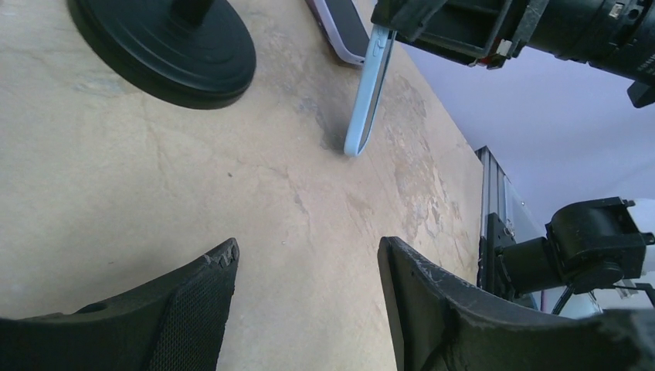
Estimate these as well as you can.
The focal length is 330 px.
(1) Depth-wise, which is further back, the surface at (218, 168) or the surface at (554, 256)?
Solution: The surface at (554, 256)
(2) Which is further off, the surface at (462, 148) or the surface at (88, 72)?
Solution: The surface at (462, 148)
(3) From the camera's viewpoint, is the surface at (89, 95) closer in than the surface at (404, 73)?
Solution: Yes
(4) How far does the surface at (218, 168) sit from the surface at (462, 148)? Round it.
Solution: ~47 cm
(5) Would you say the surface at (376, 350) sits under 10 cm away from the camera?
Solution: No
